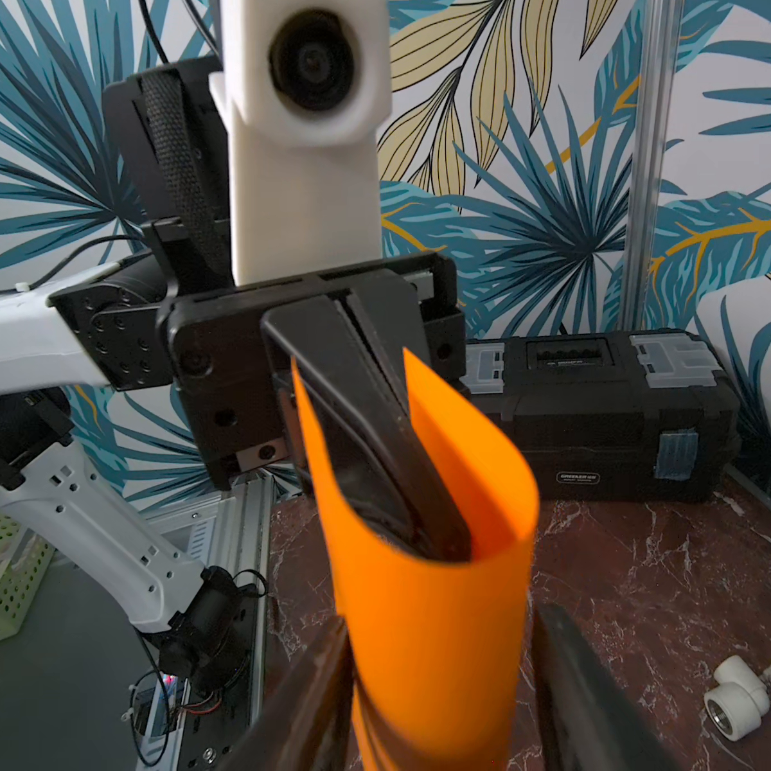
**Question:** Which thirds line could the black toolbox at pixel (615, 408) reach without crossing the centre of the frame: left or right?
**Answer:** right

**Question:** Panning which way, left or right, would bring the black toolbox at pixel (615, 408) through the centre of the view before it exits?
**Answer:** right

